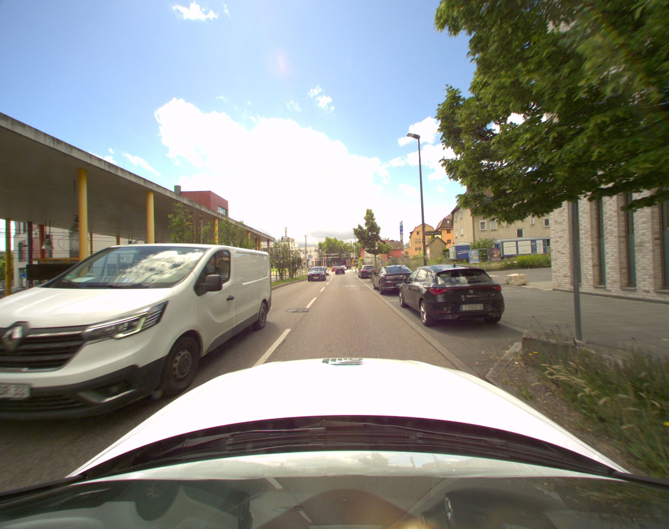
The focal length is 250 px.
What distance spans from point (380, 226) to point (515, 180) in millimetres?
18478

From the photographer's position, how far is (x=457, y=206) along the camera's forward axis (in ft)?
12.6

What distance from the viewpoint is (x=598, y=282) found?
8919 millimetres

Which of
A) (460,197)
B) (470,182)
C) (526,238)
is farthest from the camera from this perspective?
(526,238)

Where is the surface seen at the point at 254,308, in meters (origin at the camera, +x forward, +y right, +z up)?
(5.51, -1.87, -0.98)

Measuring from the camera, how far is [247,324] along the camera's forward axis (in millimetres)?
5126

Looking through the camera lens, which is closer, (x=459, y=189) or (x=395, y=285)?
(x=459, y=189)

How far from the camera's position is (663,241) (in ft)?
23.3

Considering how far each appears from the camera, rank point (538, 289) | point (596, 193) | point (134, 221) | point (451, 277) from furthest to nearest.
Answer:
point (134, 221)
point (538, 289)
point (451, 277)
point (596, 193)

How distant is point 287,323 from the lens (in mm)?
6815

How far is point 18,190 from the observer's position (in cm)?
1099

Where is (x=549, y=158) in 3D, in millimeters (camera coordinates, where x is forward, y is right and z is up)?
(2084, 1751, 860)

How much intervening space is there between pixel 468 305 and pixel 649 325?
11.6 ft

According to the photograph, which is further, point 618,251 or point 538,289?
point 538,289

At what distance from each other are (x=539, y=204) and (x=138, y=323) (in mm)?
4870

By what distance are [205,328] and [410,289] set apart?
5.41 meters

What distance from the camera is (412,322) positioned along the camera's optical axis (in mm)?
6451

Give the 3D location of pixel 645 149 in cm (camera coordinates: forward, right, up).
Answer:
(174, 213, 78)

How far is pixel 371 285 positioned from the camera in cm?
1794

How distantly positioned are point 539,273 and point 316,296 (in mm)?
16416

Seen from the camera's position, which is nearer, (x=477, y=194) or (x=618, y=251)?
(x=477, y=194)

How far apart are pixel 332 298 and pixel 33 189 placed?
14057 mm

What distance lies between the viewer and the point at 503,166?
2536mm
